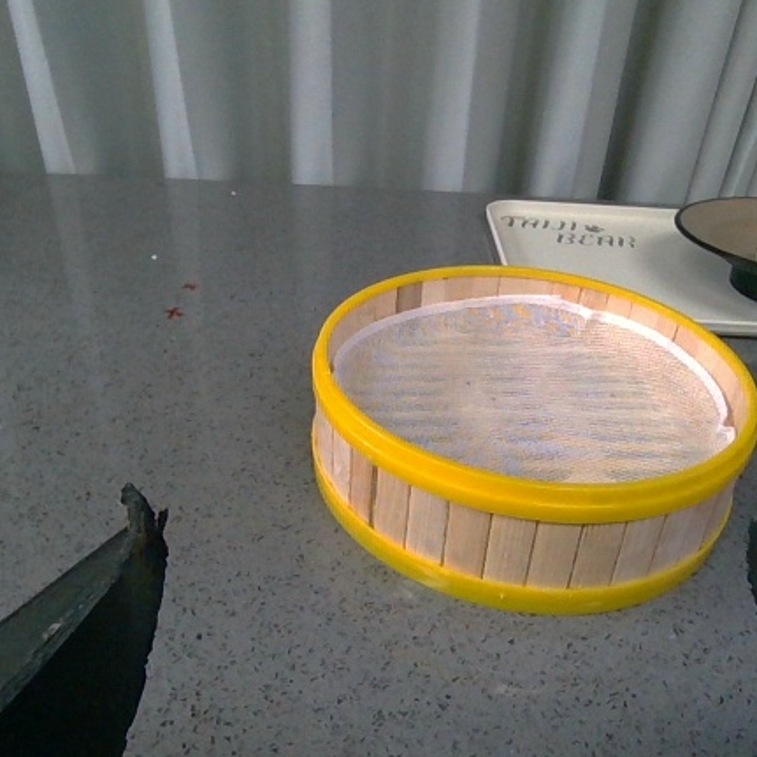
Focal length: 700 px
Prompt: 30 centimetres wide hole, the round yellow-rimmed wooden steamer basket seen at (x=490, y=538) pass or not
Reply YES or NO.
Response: YES

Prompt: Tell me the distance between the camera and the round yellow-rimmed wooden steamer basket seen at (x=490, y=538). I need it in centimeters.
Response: around 28.0 centimetres

